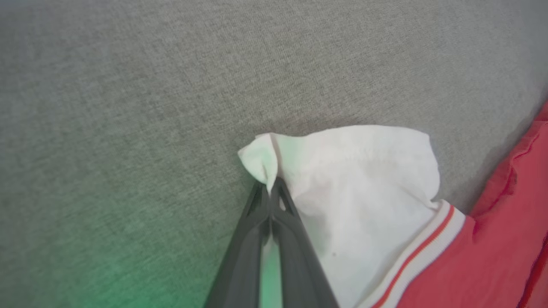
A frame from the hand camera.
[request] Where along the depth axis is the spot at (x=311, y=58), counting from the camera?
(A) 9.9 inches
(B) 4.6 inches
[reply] (B)
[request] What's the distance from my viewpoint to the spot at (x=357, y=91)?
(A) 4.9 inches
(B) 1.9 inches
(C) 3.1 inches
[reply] (A)
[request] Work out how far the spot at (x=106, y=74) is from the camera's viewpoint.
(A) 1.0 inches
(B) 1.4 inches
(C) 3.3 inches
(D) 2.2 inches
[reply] (C)
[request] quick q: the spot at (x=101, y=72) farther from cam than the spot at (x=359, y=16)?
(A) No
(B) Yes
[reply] (A)
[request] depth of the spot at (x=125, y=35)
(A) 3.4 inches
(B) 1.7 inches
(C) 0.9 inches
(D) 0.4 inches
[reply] (A)
